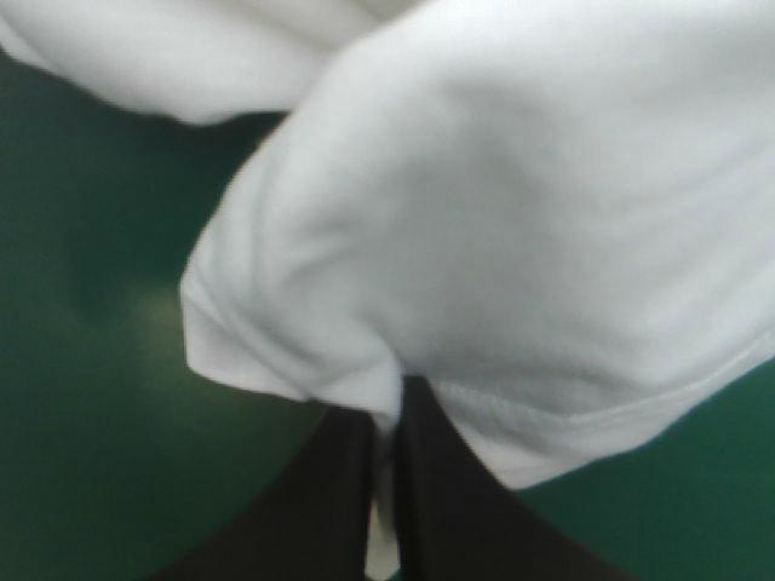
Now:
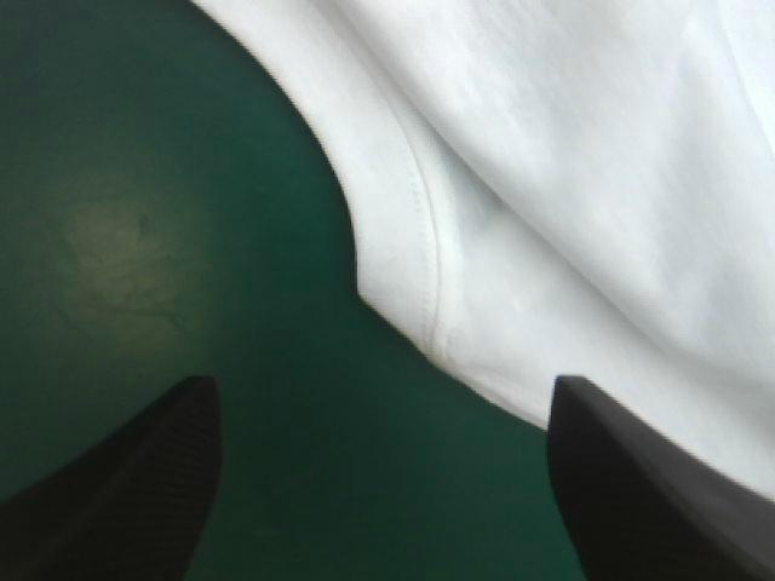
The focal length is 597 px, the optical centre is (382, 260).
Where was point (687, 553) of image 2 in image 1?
on the gripper
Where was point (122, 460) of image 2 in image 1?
on the gripper
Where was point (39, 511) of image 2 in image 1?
on the gripper
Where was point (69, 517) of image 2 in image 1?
on the gripper
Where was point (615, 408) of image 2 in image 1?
on the gripper
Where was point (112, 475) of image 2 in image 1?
on the gripper
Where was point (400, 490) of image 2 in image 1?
out of view
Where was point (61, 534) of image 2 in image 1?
on the gripper
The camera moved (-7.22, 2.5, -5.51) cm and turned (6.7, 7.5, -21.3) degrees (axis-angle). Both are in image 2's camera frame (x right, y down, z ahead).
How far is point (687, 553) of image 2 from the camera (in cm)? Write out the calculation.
Match in image 1: it moves with the camera, so can't triangulate
Estimated depth ≈ 7.0 cm
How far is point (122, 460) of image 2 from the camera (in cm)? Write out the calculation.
Match in image 1: it moves with the camera, so can't triangulate
Estimated depth ≈ 8.4 cm
